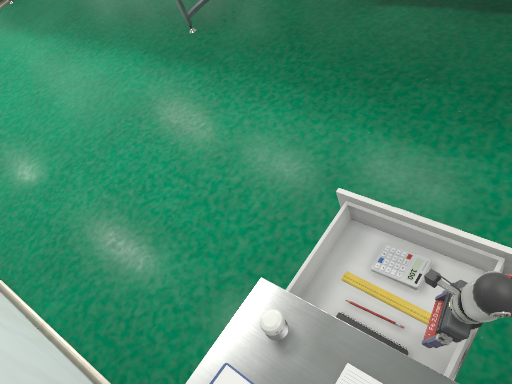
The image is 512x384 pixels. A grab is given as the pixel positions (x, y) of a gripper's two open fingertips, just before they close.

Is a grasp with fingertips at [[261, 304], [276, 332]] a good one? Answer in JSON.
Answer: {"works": false, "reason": "finger_hits_object"}

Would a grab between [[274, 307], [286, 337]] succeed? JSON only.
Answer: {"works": true}

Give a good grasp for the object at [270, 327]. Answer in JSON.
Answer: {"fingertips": [[261, 335], [287, 315]]}

